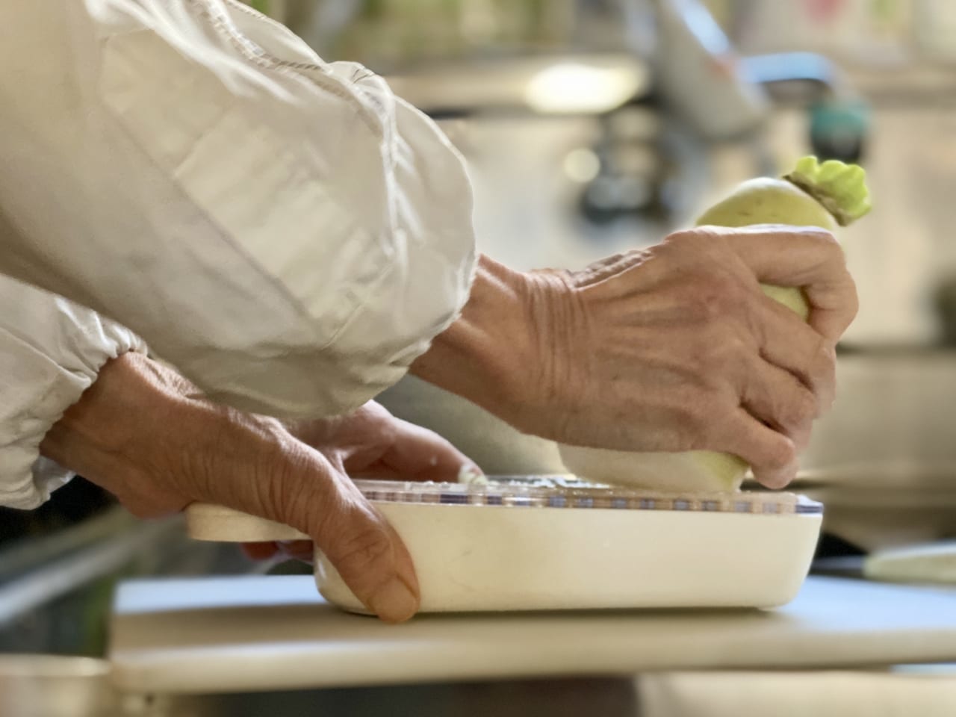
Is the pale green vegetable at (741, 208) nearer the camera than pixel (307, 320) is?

No.

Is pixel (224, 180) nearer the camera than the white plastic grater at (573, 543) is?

Yes.

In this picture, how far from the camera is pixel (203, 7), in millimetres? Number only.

577

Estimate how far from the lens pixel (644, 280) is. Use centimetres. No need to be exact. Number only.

67

